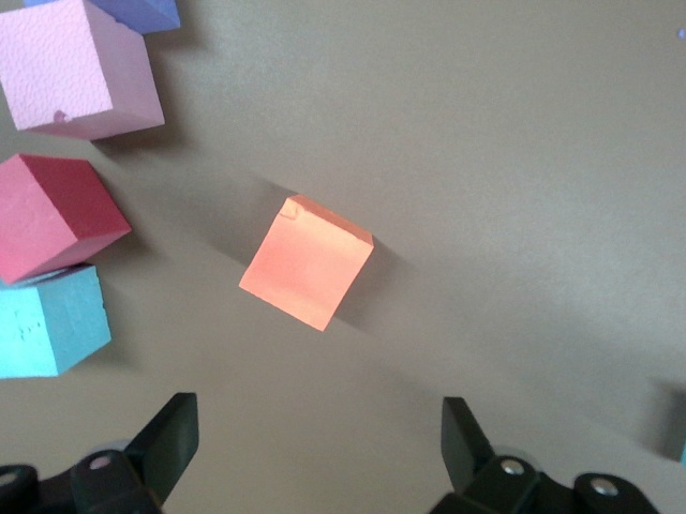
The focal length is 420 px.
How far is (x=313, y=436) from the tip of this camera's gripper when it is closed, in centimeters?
19.2

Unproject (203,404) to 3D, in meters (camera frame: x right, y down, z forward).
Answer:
(-0.117, 0.116, 0.337)

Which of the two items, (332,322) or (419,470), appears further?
(419,470)

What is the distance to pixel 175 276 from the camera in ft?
1.035

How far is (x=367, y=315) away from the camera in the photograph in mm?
314

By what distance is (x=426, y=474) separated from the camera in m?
0.340

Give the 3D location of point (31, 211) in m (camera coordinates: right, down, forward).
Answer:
(-0.191, -0.030, 0.250)

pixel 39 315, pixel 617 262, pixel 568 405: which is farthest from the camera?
pixel 568 405

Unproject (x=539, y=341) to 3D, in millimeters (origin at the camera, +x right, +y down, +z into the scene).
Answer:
(146, 60, 311)

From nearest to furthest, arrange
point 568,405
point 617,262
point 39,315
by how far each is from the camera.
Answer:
point 39,315 < point 617,262 < point 568,405

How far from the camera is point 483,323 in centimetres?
31.1

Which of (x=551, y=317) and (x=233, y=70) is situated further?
(x=551, y=317)

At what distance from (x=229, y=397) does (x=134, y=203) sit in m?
0.168

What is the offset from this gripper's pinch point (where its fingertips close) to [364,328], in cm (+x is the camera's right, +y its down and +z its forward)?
(2.4, -1.1, 15.2)

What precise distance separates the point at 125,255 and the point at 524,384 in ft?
1.054

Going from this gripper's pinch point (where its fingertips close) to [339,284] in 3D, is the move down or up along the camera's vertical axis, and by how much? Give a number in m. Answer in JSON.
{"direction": "up", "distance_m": 0.049}

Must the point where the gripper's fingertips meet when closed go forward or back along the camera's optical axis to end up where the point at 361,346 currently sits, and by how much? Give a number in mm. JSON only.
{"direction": "forward", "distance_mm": 155}

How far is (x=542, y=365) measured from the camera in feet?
1.035

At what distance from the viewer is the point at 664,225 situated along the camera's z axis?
11.39 inches

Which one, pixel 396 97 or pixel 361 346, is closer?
pixel 396 97

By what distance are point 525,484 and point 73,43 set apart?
0.954ft

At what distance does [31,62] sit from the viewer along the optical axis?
231 millimetres

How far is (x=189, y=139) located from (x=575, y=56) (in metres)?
0.267

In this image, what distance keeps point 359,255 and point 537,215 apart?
0.455 feet

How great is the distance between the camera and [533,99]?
0.906 ft

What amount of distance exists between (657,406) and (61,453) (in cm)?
48.9

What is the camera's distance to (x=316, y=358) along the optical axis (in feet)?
1.061
